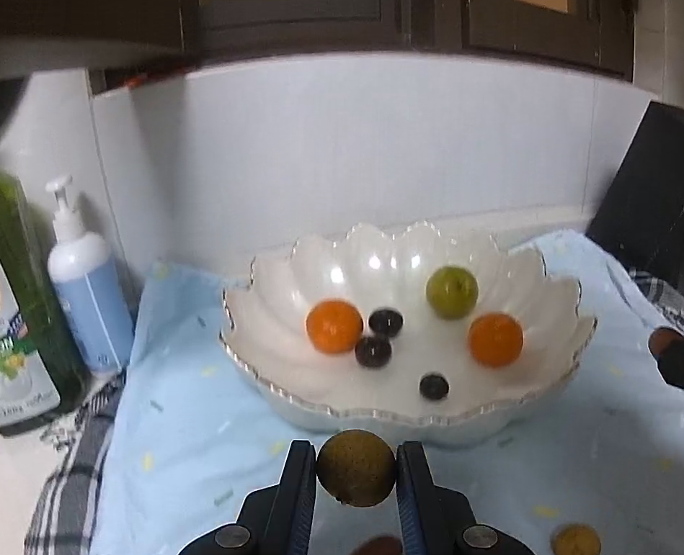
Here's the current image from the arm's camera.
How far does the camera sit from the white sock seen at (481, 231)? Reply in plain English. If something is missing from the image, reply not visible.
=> not visible
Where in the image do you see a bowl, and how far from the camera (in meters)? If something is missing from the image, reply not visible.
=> (502, 416), 0.226 m
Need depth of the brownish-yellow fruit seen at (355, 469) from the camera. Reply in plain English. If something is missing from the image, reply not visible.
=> The brownish-yellow fruit seen at (355, 469) has a depth from the camera of 0.109 m.
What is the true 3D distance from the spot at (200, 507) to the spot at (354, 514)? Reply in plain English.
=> The distance of the spot at (200, 507) from the spot at (354, 514) is about 0.096 m.
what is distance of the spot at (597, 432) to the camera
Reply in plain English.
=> From the lens, the spot at (597, 432) is about 0.266 m away.
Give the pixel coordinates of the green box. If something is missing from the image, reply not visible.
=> not visible
